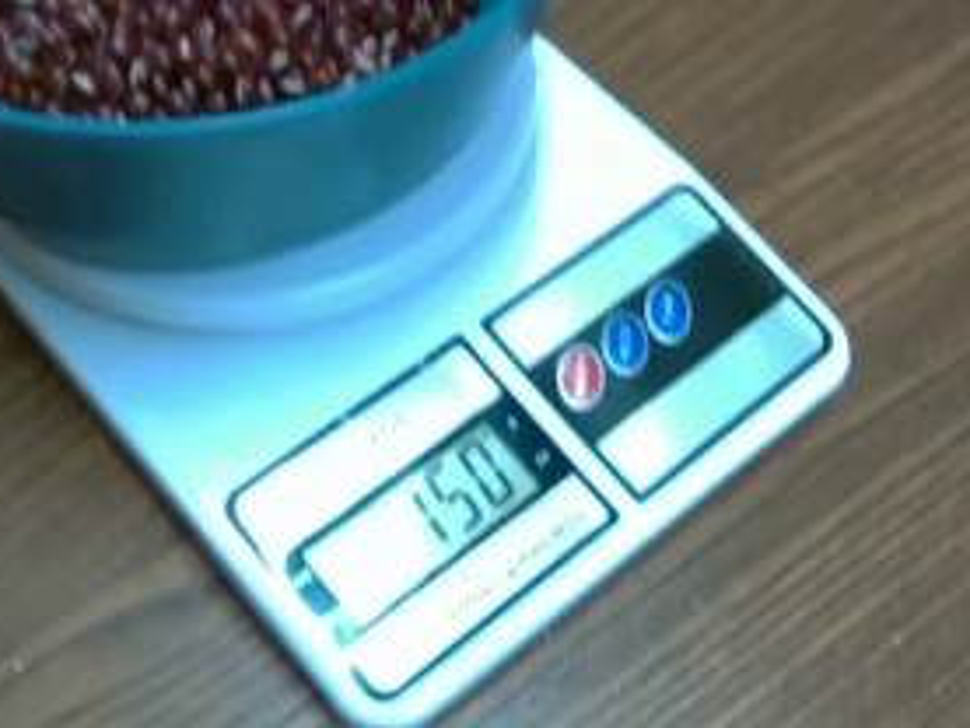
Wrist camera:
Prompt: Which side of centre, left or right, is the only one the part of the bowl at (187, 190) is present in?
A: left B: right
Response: A

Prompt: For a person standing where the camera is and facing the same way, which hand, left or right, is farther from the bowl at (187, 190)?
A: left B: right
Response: B

